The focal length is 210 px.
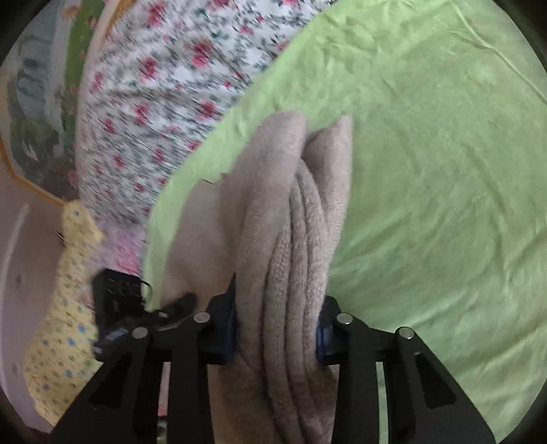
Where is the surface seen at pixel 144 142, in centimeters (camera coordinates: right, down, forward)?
(-28.9, -18.8, 39.0)

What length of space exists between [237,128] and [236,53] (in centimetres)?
13.1

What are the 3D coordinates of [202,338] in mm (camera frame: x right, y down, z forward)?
(-27, 45, 72)

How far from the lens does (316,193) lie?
0.326 feet

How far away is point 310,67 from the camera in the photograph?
0.666 ft

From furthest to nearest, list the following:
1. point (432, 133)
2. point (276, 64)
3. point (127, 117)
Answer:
point (127, 117)
point (276, 64)
point (432, 133)

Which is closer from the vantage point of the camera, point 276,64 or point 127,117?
point 276,64

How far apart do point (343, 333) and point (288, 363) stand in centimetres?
2.6

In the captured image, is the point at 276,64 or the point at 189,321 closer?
the point at 189,321

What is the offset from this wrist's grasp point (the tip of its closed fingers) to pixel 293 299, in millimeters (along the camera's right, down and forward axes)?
(8, -6, -46)

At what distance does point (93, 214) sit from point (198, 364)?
91.0 cm

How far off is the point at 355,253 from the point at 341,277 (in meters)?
0.017

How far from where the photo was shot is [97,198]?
56.4 centimetres

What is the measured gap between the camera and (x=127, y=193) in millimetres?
538

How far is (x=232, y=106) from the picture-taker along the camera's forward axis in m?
0.326

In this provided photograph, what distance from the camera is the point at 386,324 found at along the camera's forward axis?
0.086 m

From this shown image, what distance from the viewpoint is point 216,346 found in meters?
0.069

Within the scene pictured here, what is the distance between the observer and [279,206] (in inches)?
3.78

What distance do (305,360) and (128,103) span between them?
0.475 m

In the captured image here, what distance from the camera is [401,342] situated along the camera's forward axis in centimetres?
6.1

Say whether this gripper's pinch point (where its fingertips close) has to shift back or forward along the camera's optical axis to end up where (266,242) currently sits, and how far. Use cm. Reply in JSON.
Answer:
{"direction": "back", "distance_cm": 3.7}

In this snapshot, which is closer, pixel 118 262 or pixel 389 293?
pixel 389 293

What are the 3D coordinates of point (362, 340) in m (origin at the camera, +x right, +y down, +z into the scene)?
(0.034, 0.043, 0.065)

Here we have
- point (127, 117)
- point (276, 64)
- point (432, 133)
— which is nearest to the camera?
point (432, 133)

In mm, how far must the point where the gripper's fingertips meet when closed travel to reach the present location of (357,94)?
173

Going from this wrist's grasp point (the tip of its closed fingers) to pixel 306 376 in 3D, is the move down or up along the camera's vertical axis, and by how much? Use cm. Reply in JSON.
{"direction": "down", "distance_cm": 2.7}
